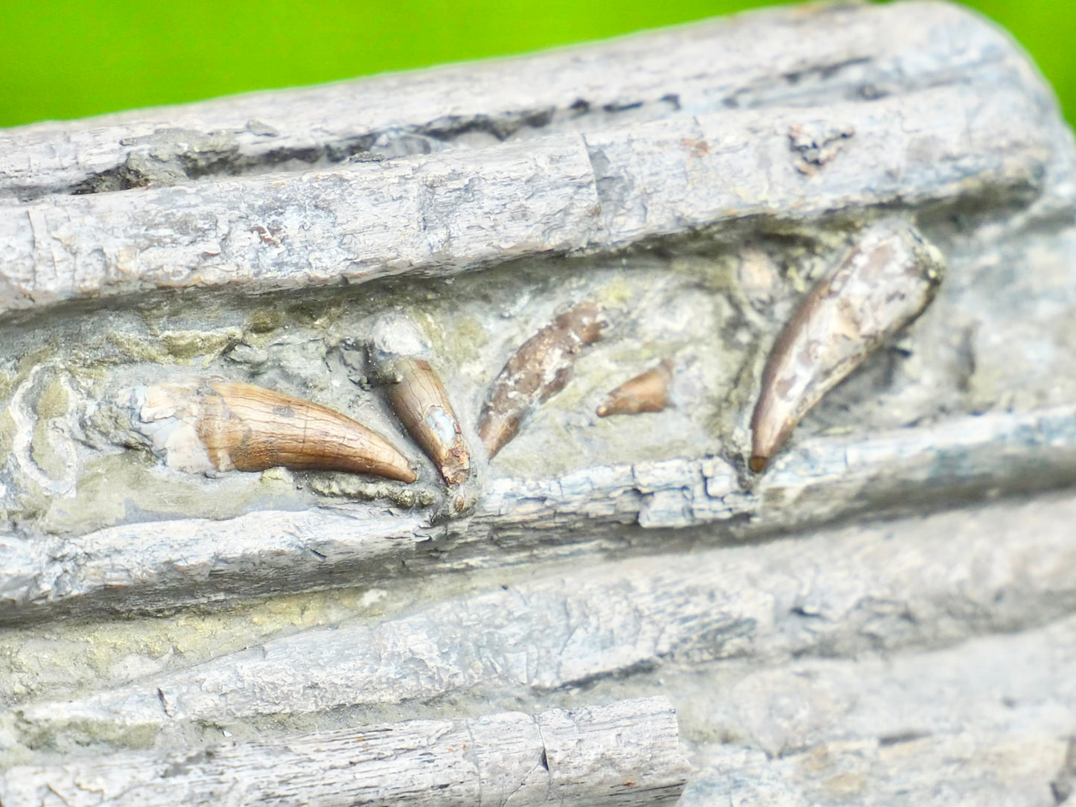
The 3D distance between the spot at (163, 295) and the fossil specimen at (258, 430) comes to 2.4 centimeters.
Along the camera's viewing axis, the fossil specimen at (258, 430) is 25.4 centimeters out.
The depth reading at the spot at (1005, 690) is 28.3 centimeters.
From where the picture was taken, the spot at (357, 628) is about 26.1 centimeters away.
